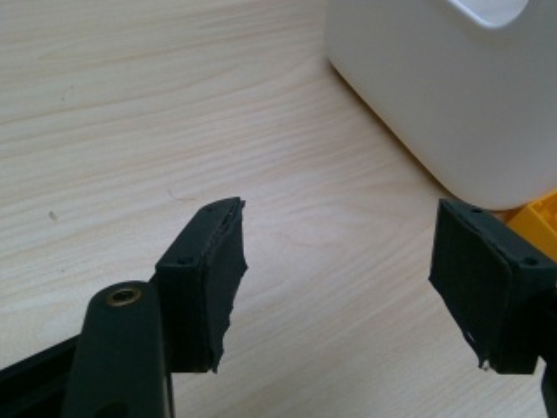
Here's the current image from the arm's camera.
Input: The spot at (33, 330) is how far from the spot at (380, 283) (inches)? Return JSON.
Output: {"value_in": 5.5}
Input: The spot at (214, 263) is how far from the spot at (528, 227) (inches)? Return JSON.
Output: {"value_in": 6.4}
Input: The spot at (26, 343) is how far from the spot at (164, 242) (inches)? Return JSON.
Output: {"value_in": 2.4}
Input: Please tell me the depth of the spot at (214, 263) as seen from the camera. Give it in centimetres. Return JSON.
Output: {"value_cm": 7.9}
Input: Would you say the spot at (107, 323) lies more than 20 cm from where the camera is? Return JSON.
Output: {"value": false}
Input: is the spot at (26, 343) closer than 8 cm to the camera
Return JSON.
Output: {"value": false}
